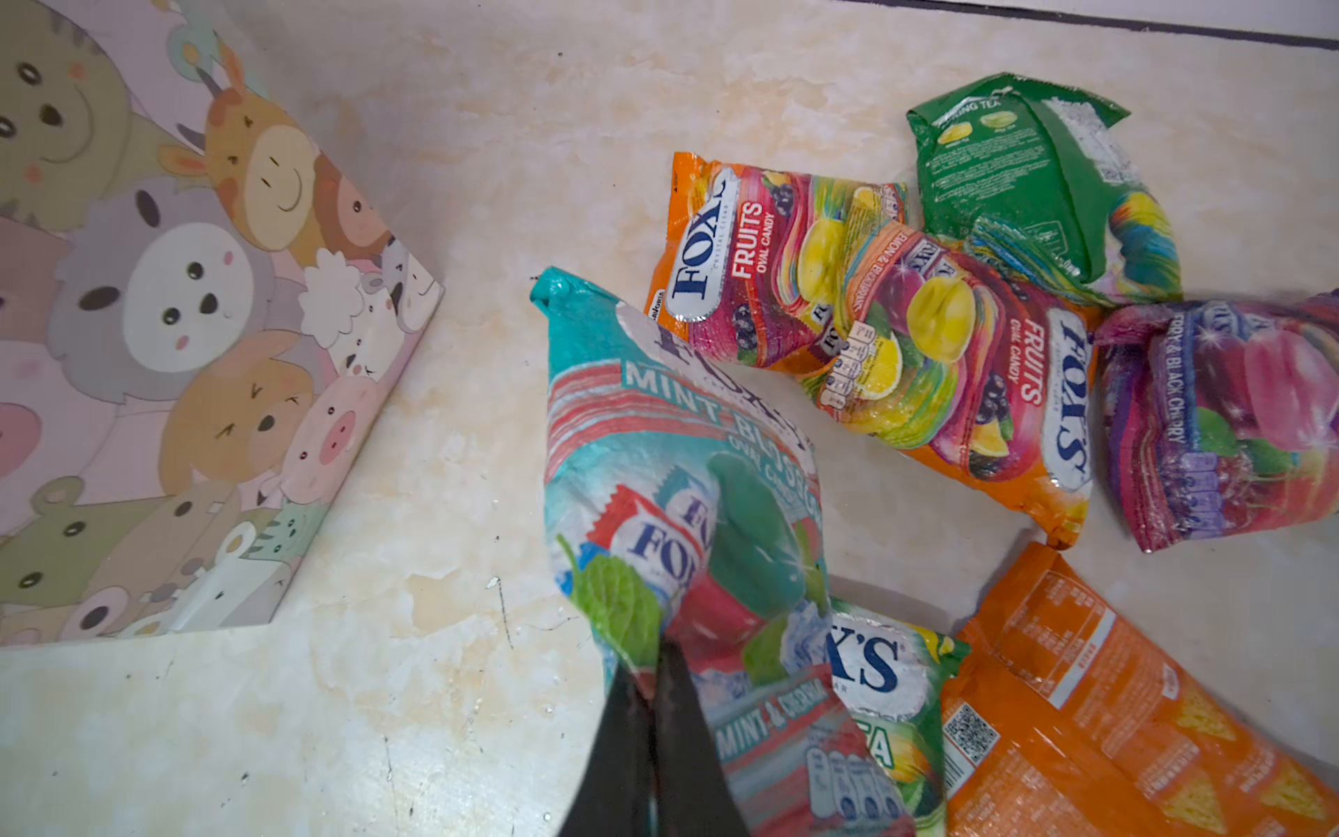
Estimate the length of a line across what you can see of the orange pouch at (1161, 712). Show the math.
True size ≈ 4.8 cm
Edges: (1115, 766), (1191, 678)
Apparent size = √((1191 − 1115)² + (766 − 678)²) = 116 px
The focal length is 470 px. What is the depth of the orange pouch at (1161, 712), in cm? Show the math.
Depth = focal length × true size / apparent size = 470 × 4.8 / 116 = 19.4 cm
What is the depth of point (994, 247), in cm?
25.3
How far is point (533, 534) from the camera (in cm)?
26.0
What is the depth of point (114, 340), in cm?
15.0
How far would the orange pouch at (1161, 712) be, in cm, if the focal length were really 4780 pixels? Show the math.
Depth = focal length × true size / apparent size = 4780 × 4.8 / 116 = 197.8 cm
